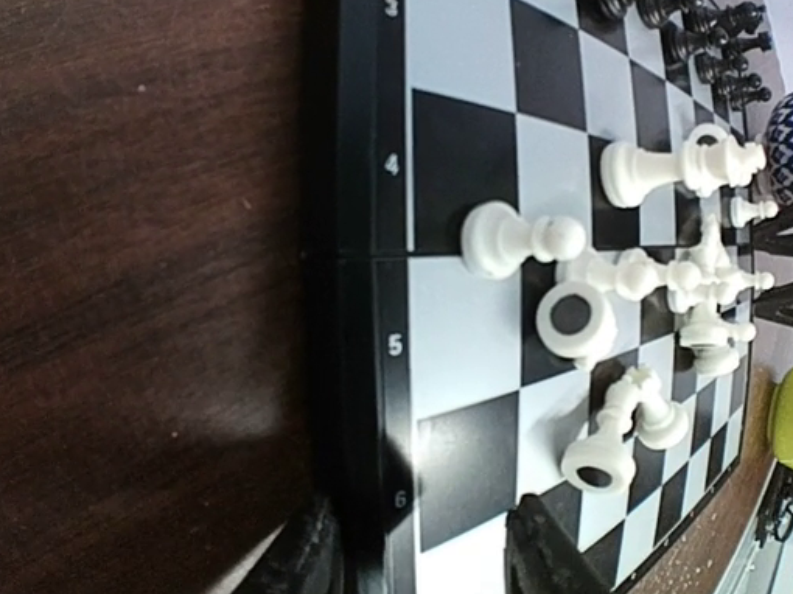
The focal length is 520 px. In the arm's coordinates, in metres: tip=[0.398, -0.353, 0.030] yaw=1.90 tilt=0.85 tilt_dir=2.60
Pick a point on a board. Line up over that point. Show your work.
Board: at (470, 83)
Going straight down, the gripper lands at: (414, 513)
Gap right in the image ≈ 0.014 m
Gap up in the image ≈ 0.089 m
Image right, in the arm's axes = (cos(yaw), sin(yaw)) = (cos(1.90), sin(1.90)) = (-0.323, 0.946)
Image up, in the arm's axes = (-sin(yaw), cos(yaw)) = (-0.946, -0.323)
Move = gap right × image right + gap up × image up = 0.014 × (-0.323, 0.946) + 0.089 × (-0.946, -0.323) = (-0.089, -0.016) m
Target = tip + move = (0.398, -0.353) + (-0.089, -0.016) = (0.309, -0.369) m
Distance to move = √((-0.089)² + (-0.016)²) = 0.090 m
Lined up before moving (within 0.02 m)? 0.090 ≥ 0.02, so no
